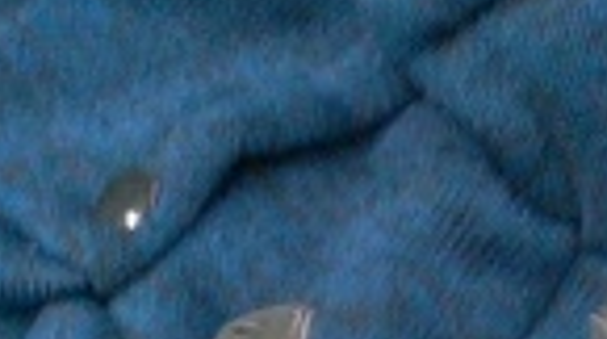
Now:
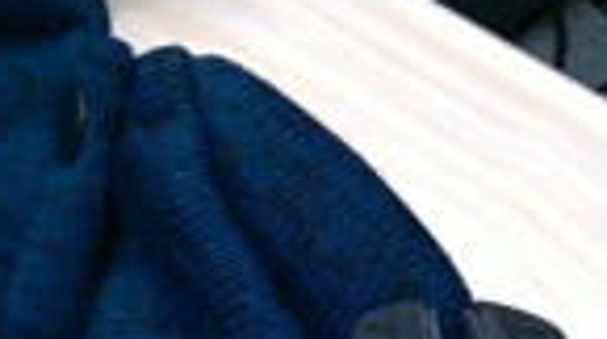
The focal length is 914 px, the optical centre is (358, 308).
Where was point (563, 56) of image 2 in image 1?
out of view
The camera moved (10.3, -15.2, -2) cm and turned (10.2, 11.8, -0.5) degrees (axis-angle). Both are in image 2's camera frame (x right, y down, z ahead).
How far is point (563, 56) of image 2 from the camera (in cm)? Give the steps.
Match in image 1: out of view, so can't triangulate
Estimated depth ≈ 160.5 cm
